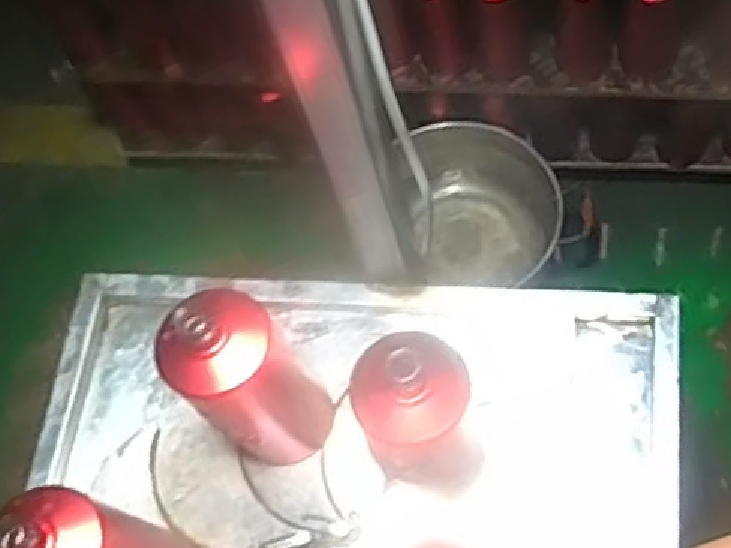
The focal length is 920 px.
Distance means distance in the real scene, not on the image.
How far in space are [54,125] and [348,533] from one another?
4.239 ft

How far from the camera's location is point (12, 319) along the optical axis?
1872 millimetres

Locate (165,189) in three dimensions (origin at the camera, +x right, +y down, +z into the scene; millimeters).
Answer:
(-378, -161, 1876)

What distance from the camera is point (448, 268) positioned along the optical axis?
1.55 m

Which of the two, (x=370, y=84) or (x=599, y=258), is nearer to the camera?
(x=370, y=84)

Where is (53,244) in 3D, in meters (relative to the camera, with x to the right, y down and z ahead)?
(-0.584, -0.053, 1.877)

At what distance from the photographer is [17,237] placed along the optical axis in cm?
186.0

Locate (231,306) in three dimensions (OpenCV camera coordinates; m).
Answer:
(-0.092, 0.023, 0.669)

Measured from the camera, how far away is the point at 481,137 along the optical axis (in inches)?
60.07

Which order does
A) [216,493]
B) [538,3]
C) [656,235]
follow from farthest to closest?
[656,235] > [538,3] > [216,493]

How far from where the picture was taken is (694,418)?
4.692ft

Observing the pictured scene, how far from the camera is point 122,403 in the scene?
880mm

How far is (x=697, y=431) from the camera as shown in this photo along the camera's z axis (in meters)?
1.42

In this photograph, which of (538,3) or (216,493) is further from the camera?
(538,3)

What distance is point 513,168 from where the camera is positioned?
5.060ft

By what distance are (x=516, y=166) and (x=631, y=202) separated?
274 mm

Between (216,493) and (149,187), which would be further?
(149,187)

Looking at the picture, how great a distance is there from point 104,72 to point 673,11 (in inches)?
35.47

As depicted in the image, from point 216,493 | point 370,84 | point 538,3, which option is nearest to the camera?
point 370,84

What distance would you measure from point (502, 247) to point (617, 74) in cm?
35.9

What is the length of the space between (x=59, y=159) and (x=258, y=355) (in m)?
1.30

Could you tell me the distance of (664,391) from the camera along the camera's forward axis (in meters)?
0.76

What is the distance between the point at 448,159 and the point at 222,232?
53.7cm
